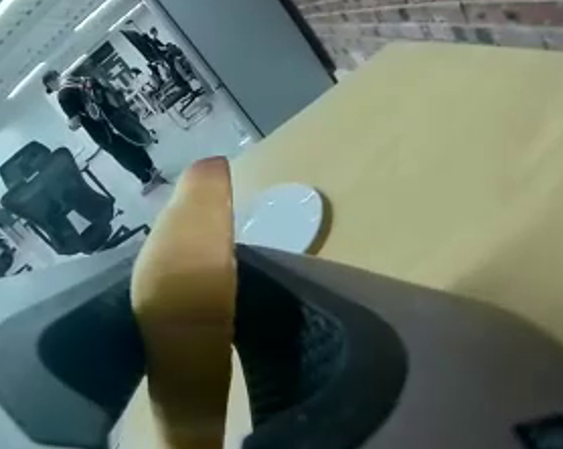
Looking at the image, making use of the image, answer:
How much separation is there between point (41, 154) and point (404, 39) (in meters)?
1.932

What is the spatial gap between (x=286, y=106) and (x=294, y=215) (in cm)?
139.6

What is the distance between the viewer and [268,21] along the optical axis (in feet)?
4.327

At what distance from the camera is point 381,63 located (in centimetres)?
53.6

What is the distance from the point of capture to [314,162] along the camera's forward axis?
461 millimetres

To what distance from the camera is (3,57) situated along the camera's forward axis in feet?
9.382

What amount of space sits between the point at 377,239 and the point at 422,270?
0.057 m

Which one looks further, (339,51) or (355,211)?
(339,51)

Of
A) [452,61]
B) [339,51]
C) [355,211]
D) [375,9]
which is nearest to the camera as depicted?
[355,211]

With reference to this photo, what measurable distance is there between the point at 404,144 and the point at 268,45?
1.313 meters

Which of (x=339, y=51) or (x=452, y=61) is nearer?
(x=452, y=61)

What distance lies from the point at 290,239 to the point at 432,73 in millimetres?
328

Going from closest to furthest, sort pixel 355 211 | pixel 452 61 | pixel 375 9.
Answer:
1. pixel 355 211
2. pixel 452 61
3. pixel 375 9

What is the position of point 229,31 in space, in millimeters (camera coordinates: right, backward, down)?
(-220, -1288, -936)

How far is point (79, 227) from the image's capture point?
5.938 ft

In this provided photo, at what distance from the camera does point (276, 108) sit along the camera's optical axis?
1624 mm

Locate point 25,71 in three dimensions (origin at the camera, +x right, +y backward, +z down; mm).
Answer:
(-3813, -3125, -2035)

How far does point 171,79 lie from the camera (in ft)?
14.117

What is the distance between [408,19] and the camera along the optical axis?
75.9 cm

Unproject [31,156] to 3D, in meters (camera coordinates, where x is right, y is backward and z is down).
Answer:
(-1.432, -1.383, -0.290)

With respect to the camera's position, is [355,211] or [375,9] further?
[375,9]

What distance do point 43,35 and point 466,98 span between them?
204.35 inches

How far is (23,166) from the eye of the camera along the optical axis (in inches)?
53.66
